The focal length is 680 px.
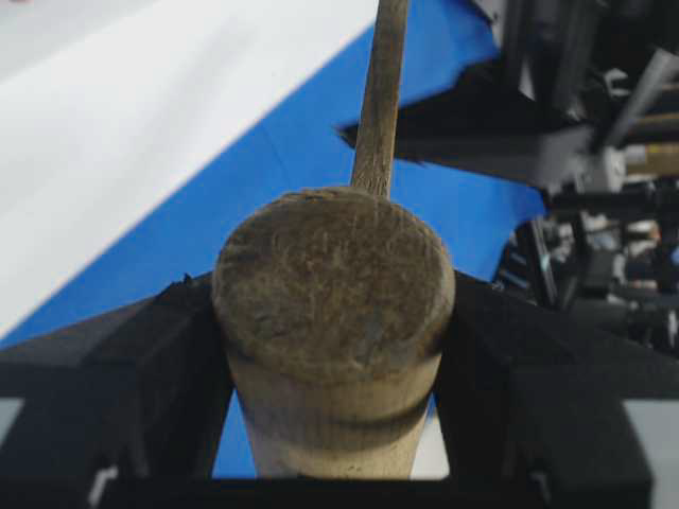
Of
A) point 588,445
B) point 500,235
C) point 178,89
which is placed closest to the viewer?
point 588,445

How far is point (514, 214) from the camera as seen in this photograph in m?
0.724

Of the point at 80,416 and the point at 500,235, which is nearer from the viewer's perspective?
the point at 80,416

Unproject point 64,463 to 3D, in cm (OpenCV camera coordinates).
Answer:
(-3.2, 2.5, 8.1)

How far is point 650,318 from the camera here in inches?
28.81

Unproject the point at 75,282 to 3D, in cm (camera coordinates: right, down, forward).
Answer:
(-11.1, 1.4, 29.6)

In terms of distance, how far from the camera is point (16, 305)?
0.273 meters

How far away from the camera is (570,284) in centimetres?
80.5

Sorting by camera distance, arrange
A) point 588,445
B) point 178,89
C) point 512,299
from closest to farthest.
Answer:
point 588,445, point 512,299, point 178,89

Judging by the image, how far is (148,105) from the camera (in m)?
0.327

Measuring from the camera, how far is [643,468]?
71mm

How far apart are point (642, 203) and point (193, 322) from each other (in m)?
0.703

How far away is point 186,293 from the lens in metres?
0.128

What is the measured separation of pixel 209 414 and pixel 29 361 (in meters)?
0.043

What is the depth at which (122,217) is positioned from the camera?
1.036 feet

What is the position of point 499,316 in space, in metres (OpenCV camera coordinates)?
(0.029, 0.011, 0.114)

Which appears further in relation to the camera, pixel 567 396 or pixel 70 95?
pixel 70 95

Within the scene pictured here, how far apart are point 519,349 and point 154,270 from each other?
259mm

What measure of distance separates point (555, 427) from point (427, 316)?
1.08 inches

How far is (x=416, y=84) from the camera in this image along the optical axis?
1.796ft

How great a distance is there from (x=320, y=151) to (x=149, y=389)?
0.360 meters

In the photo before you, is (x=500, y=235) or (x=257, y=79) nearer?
(x=257, y=79)

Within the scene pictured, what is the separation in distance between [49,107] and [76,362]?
0.724 feet
